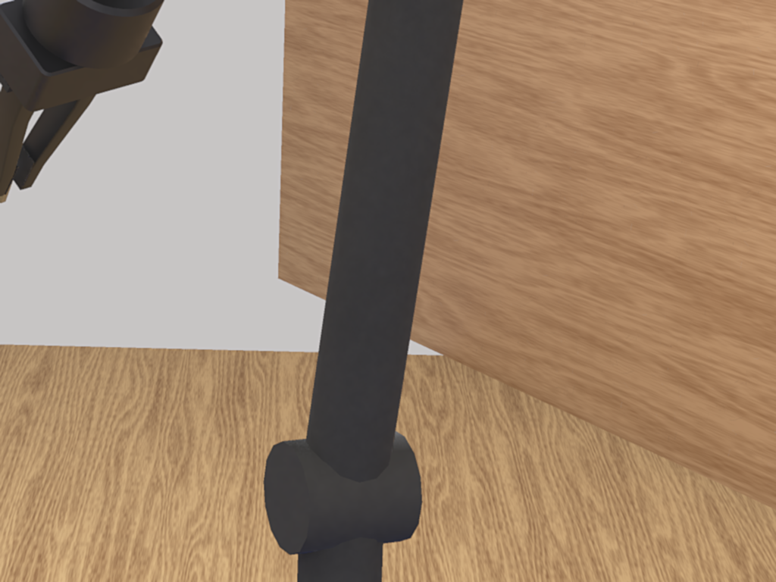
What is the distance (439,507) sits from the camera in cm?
491.0

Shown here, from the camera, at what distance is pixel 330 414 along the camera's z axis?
50.73 inches

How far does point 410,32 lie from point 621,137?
4107mm

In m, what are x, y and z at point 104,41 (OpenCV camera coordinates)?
(-0.161, -0.141, 1.596)

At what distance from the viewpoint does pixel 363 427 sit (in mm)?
1288

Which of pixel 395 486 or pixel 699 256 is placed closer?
pixel 395 486

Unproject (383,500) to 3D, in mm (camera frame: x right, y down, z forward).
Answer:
(-2, 97, 1306)

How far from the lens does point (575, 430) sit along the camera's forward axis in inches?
212.99

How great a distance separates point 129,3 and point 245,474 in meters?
3.508

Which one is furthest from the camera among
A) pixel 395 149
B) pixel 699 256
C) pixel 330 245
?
pixel 330 245

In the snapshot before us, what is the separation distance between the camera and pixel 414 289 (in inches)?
49.98

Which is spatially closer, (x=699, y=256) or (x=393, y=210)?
(x=393, y=210)

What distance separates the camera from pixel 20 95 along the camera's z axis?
1624 mm

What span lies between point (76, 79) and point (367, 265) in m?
0.422

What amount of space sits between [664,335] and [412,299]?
3979mm

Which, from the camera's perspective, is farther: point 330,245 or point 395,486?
point 330,245

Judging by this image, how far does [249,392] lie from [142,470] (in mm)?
575

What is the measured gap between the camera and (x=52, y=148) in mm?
1723

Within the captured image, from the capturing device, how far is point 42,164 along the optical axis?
5.682 feet

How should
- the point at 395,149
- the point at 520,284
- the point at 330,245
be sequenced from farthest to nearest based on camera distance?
the point at 330,245 → the point at 520,284 → the point at 395,149

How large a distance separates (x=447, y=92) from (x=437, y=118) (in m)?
0.012

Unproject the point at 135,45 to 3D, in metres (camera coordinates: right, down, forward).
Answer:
(-0.145, -0.141, 1.615)

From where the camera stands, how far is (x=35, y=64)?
1.604 meters
